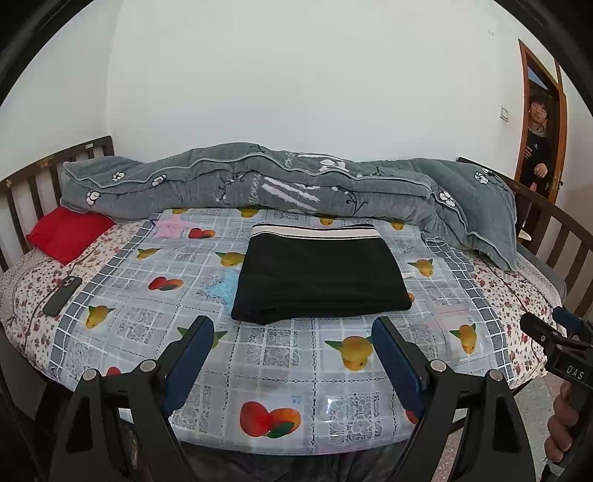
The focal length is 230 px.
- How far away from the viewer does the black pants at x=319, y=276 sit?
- 43.3 centimetres
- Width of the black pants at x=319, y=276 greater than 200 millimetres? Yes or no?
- yes
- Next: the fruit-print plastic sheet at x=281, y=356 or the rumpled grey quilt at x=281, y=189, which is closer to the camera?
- the fruit-print plastic sheet
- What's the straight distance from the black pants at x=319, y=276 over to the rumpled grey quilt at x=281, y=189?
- 34.3 centimetres
